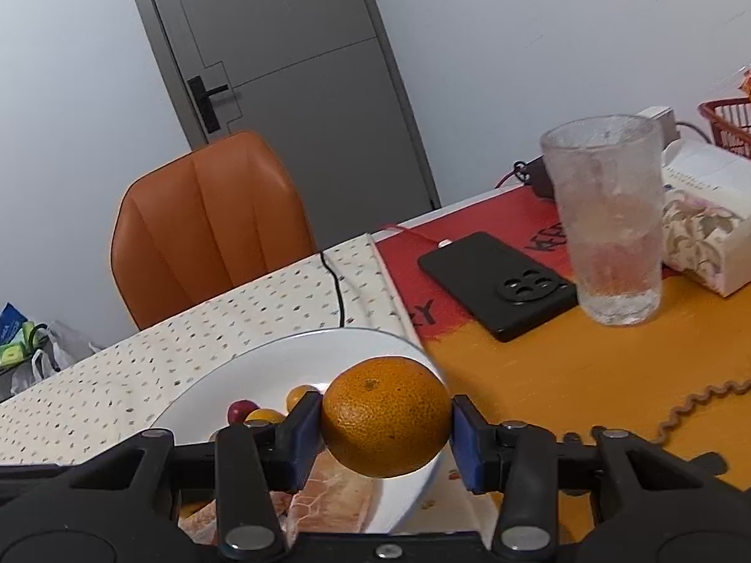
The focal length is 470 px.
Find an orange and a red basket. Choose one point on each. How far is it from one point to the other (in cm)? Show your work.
Orange: at (388, 410), depth: about 12.1 cm
Red basket: at (733, 127), depth: about 31.7 cm
Offset across the image: about 35.6 cm
Depth offset = 31.7 - 12.1 = 19.6 cm
Distance = sqrt(offset across the image^2 + depth offset^2) = sqrt(35.6^2 + 19.6^2) = 40.6 cm
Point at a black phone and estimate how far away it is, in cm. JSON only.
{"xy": [506, 288], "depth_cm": 35.9}
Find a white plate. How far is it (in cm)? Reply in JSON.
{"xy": [262, 376], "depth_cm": 32.6}
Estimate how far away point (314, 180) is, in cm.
191.3
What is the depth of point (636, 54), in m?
0.60
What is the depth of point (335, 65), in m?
1.74
